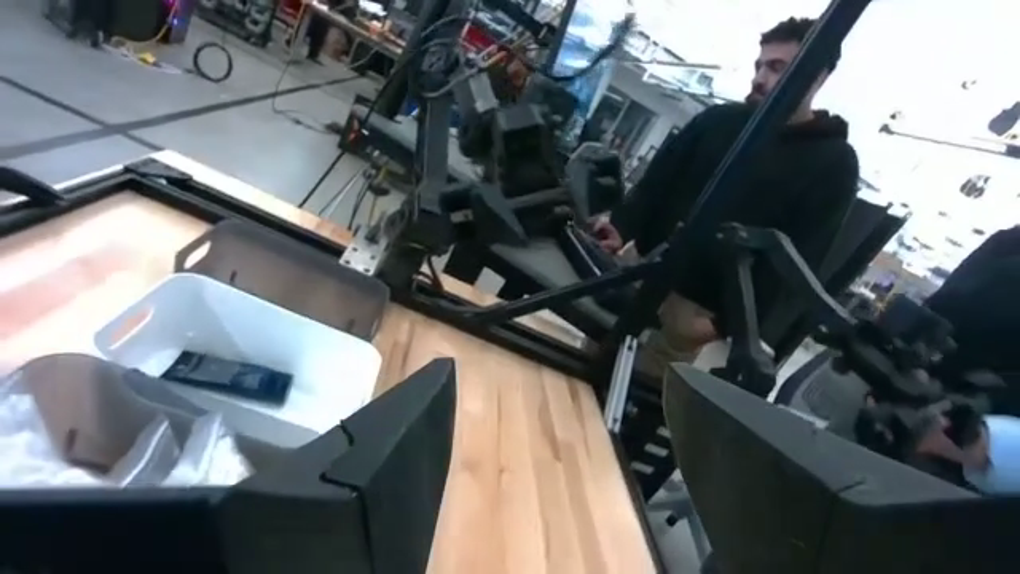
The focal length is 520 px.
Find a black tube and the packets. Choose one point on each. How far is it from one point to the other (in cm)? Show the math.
Black tube: at (227, 375), depth ≈ 45.8 cm
Packets: at (153, 456), depth ≈ 31.9 cm
Difference across the image ≈ 4.2 cm
Depth difference = 45.8 - 31.9 = 13.9 cm
Total distance = sqrt(difference across the image^2 + depth difference^2) = sqrt(4.2^2 + 13.9^2) = 14.5 cm
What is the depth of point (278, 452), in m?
0.369
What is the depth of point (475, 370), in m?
0.715
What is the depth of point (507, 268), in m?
1.034
